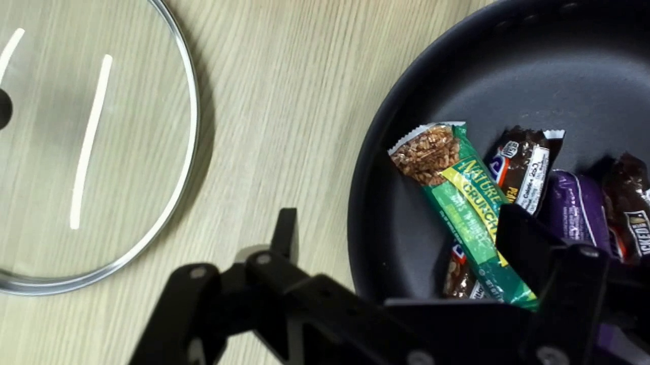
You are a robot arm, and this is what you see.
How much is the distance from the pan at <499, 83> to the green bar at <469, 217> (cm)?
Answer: 10.1
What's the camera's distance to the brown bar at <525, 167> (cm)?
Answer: 23.4
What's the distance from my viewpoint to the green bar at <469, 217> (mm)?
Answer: 230
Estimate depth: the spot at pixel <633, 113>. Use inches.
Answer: 9.8
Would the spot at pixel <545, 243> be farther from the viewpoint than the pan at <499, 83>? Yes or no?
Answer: No
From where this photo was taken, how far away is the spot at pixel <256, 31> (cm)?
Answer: 28.4
